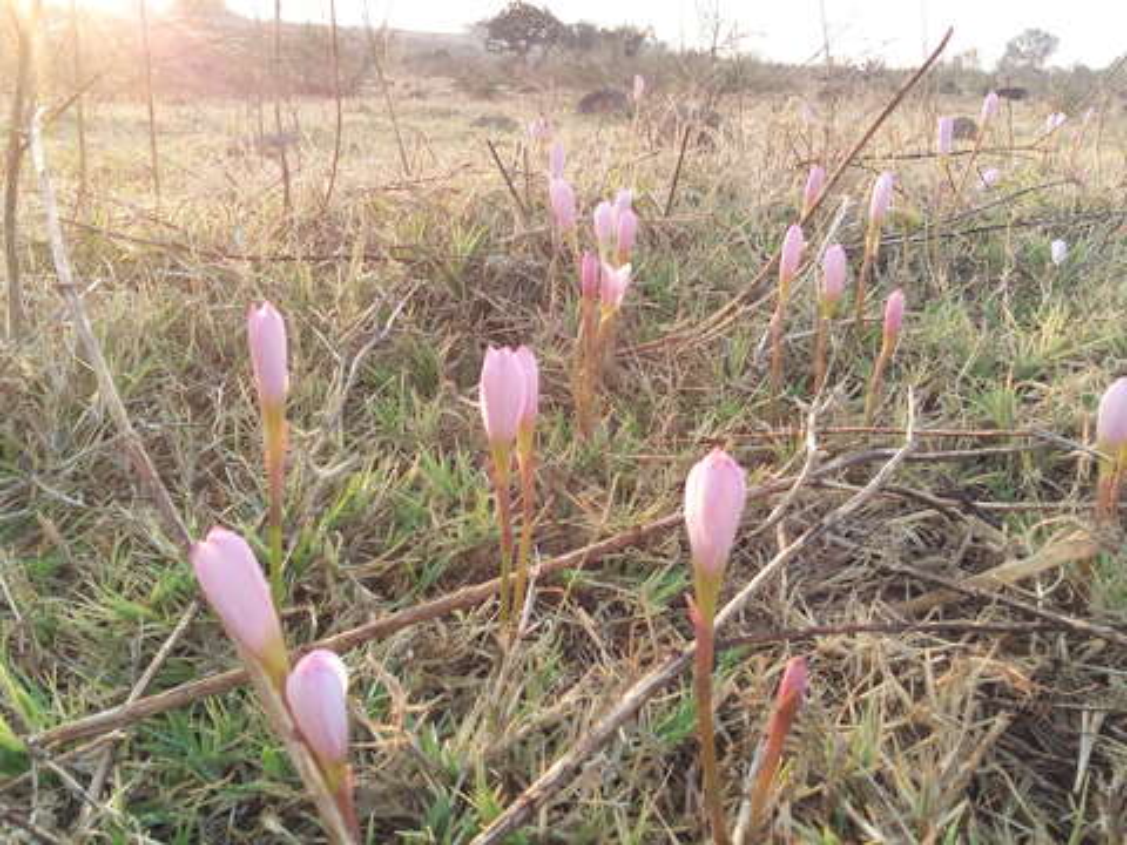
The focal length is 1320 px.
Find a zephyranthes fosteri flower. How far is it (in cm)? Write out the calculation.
Position in the image: (273, 418)
Opposite edges: (266, 303), (280, 599)
Span in the image = √((280 - 266)² + (599 - 303)²) = 296 px
Actual span ≈ 11.0 cm
Depth = focal length · actual span / span in the image = 1320 · 11.0 / 296 = 49.1 cm
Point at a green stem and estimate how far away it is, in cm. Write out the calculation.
Position in the image: (524, 526)
Opposite edges: (517, 618), (531, 444)
Span in the image = √((531 - 517)² + (618 - 444)²) = 175 px
Actual span ≈ 7.1 cm
Depth = focal length · actual span / span in the image = 1320 · 7.1 / 175 = 53.6 cm
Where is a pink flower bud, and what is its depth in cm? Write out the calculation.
Position in the image: (238, 595)
Opposite edges: (207, 533), (278, 667)
Span in the image = √((278 - 207)² + (667 - 533)²) = 152 px
Actual span ≈ 4.5 cm
Depth = focal length · actual span / span in the image = 1320 · 4.5 / 152 = 39.1 cm
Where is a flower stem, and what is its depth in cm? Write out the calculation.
Position in the image: (503, 526)
Opposite edges: (501, 447), (505, 625)
Span in the image = √((505 - 501)² + (625 - 447)²) = 178 px
Actual span ≈ 6.9 cm
Depth = focal length · actual span / span in the image = 1320 · 6.9 / 178 = 51.2 cm
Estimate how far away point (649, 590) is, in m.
0.595
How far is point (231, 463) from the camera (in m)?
0.699
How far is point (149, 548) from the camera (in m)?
0.628
